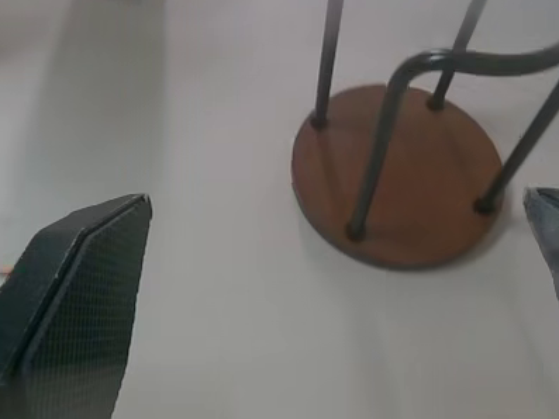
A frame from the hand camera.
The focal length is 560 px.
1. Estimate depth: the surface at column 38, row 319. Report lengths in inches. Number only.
2.5
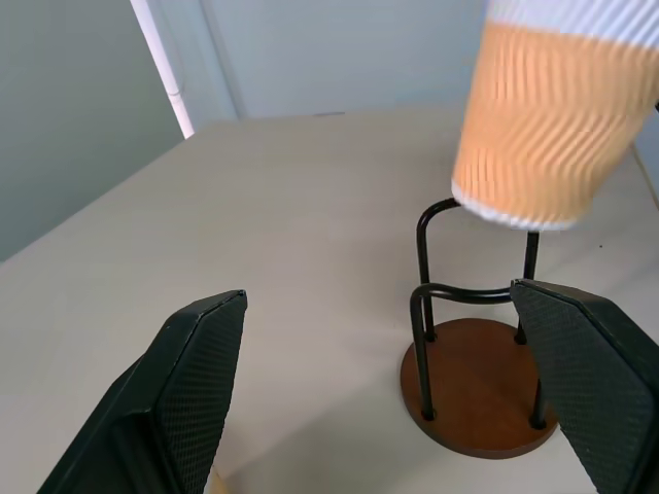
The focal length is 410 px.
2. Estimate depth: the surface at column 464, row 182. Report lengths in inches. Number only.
7.6
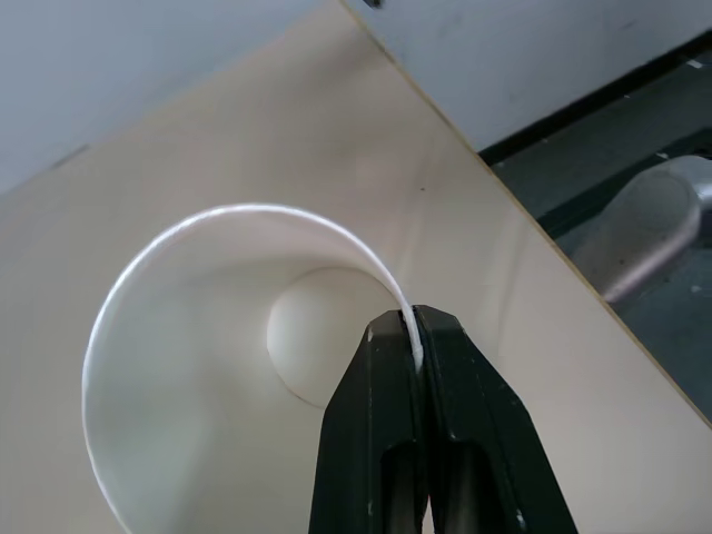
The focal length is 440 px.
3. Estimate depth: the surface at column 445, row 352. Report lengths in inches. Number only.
2.9
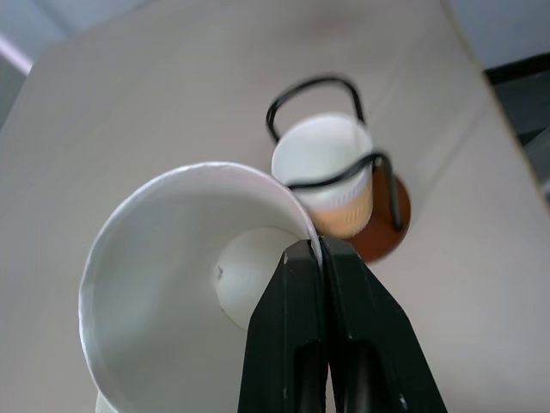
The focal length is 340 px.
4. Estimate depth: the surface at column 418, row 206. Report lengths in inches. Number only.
11.1
